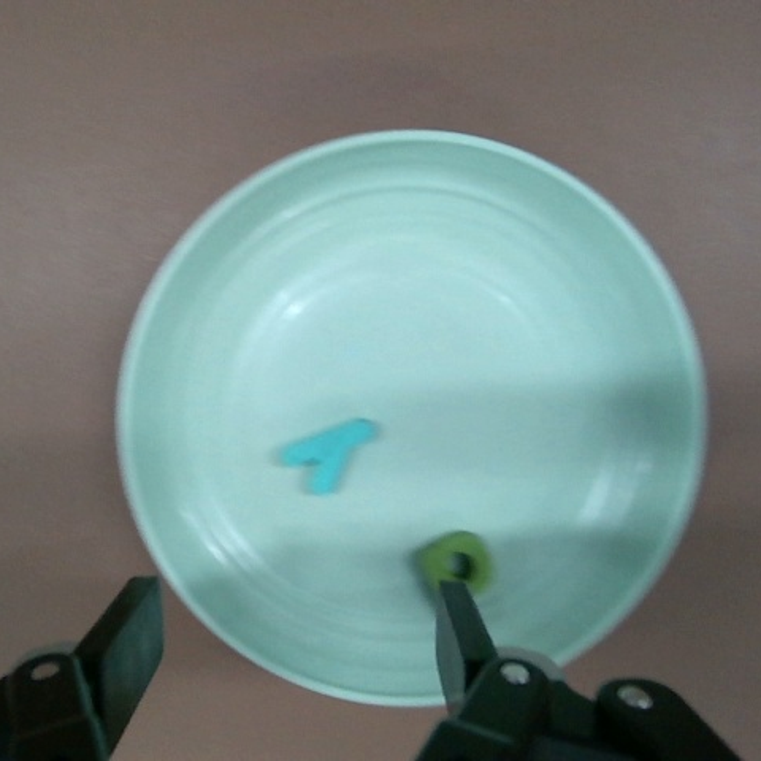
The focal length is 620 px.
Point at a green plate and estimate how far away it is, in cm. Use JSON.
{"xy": [428, 286], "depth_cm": 22.3}
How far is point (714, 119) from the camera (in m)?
0.22
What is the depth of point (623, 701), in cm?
10.1
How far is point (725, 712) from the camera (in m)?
0.24
